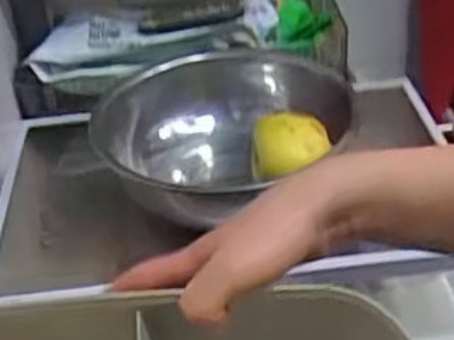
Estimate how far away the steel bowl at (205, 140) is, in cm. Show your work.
Endpoints: (87, 129), (353, 129)
Physical size ≈ 23.5 cm
Apparent size = 353 - 87 = 266 px
Focal length ≈ 790 px
Depth = focal length * physical size / apparent size = 790 * 23.5 / 266 = 69.8 cm
